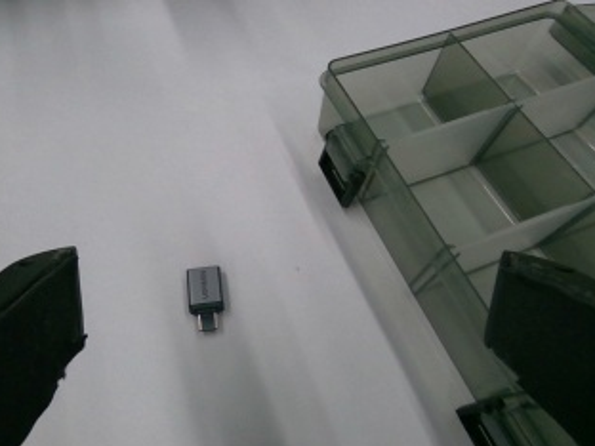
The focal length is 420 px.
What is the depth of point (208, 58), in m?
0.25
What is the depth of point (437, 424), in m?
0.15
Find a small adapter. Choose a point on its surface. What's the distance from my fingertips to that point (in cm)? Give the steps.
Where the fingertips would meet: pixel (274, 252), depth ≈ 11.2 cm
Small adapter: pixel (205, 279), depth ≈ 17.4 cm
Ahead = object depth - fingertip depth = 17.4 - 11.2 = 6.2 cm
Right of the fingertips ≈ -2.4 cm
Down from the fingertips ≈ 1.5 cm
Total distance = √(ahead² + right² + down²) = √(6.2² + (-2.4)² + 1.5²) = 6.8 cm
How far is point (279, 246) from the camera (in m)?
0.19
